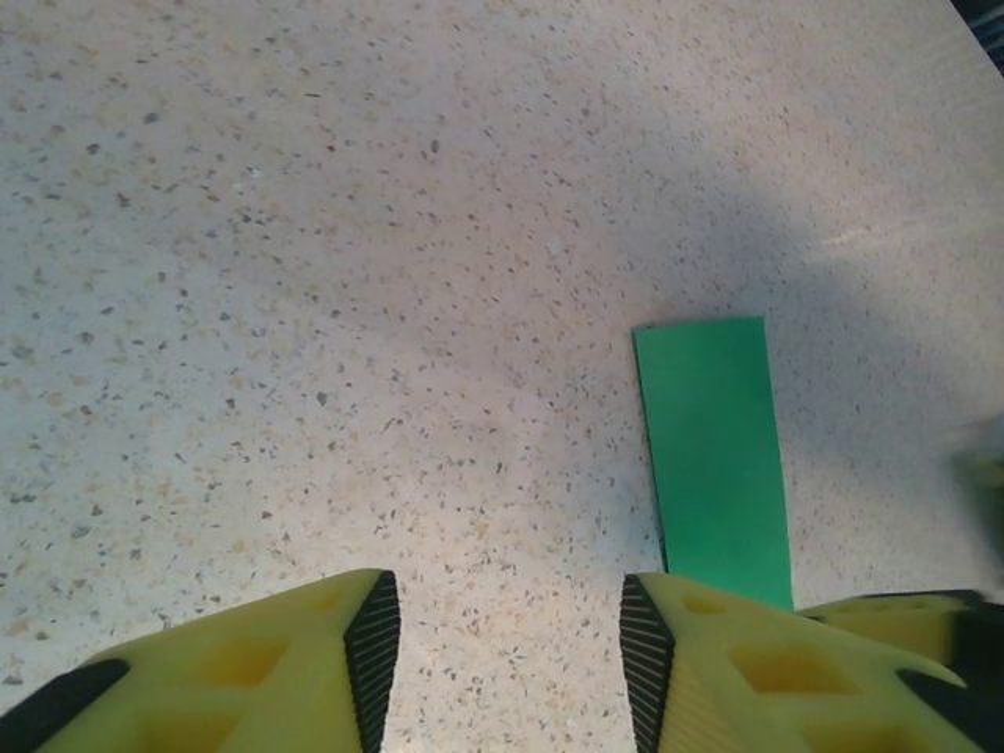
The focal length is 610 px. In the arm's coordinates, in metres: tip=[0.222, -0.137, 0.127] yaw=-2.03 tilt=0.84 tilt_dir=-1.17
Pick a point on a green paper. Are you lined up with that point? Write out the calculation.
Green paper: at (714, 457)
Spot straight below the gripper: (289, 523)
Error right in the image ≈ 0.207 m
Error up in the image ≈ 0.021 m
Image right, in the arm's axes = (cos(yaw), sin(yaw)) = (cos(-2.03), sin(-2.03)) = (-0.443, -0.896)
Image up, in the arm's axes = (-sin(yaw), cos(yaw)) = (0.896, -0.443)
Move = error right × image right + error up × image up = 0.207 × (-0.443, -0.896) + 0.021 × (0.896, -0.443) = (-0.073, -0.195) m
Goal = tip + move = (0.222, -0.137) + (-0.073, -0.195) = (0.149, -0.332) m
Distance to move = √((-0.073)² + (-0.195)²) = 0.208 m
Lined up (within 0.02 m)? 0.208 ≥ 0.02, so no
